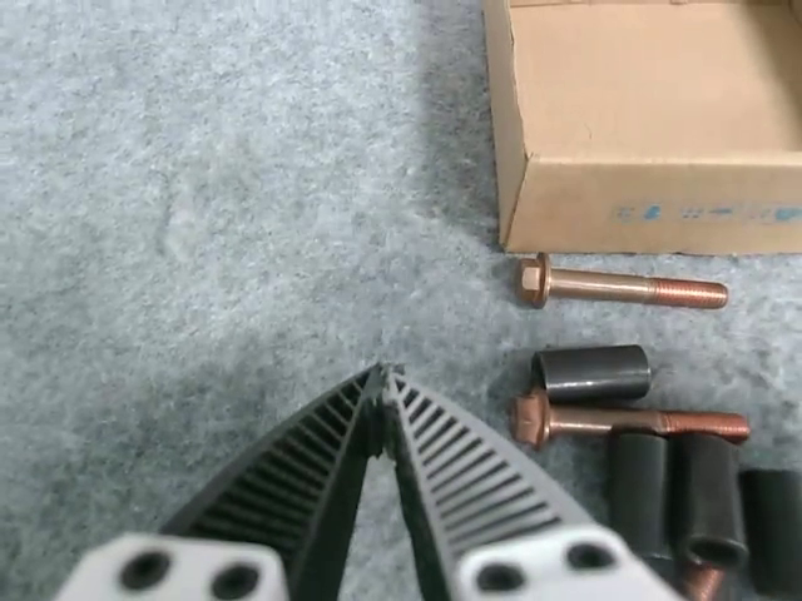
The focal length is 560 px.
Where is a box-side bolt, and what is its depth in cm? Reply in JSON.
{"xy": [620, 286], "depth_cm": 19.9}
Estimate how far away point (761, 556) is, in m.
0.159
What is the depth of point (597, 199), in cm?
18.2
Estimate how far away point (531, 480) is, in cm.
8.9
